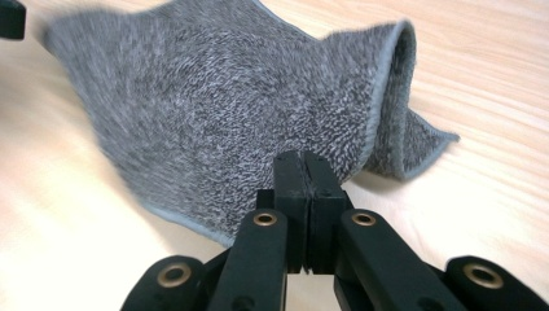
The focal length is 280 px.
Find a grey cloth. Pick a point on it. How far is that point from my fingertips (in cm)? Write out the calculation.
Where the fingertips would meet: at (296, 171), depth ~ 11.2 cm
Grey cloth: at (212, 90), depth ~ 20.2 cm
Forward = object depth - fingertip depth = 20.2 - 11.2 = 9.0 cm
Right of the fingertips ~ -5.3 cm
Down from the fingertips ~ -5.3 cm
Total distance = sqrt(forward**2 + right**2 + down**2) = sqrt(9.0**2 + (-5.3)**2 + (-5.3)**2) = 11.7 cm
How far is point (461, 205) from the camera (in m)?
0.170
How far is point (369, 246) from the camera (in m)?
0.061
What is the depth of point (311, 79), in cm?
18.0
